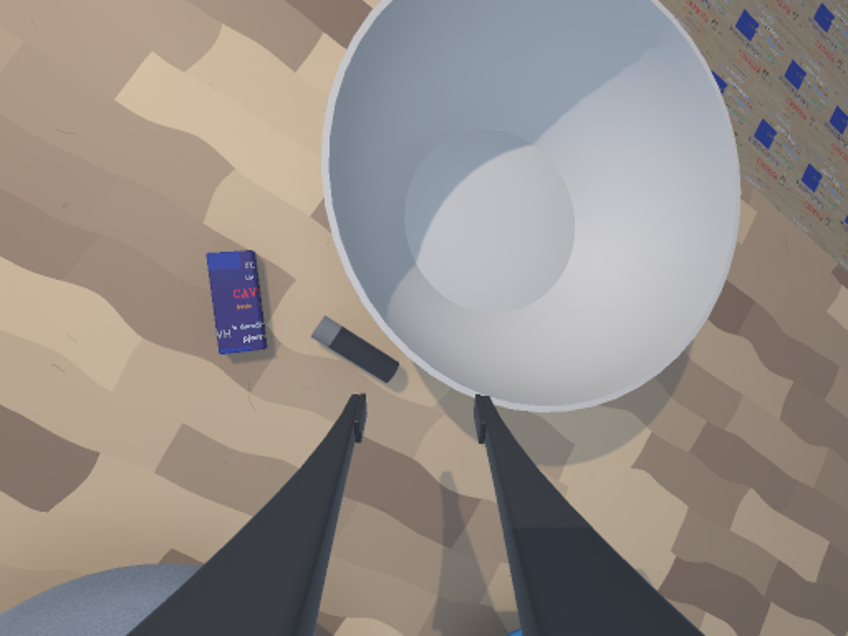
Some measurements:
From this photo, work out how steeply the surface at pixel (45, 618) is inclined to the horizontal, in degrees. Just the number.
77
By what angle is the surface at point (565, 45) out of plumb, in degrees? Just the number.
28
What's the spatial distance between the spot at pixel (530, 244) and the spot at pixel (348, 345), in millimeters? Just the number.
131
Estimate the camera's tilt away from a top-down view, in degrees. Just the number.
13
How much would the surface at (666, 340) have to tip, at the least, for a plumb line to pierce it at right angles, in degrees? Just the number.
84
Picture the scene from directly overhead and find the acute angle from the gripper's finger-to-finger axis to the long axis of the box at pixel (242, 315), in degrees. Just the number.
83
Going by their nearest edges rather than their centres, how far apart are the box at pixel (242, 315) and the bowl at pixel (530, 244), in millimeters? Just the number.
58
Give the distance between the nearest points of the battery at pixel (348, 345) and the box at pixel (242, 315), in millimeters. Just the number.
24
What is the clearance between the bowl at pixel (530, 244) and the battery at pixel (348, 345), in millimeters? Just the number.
26
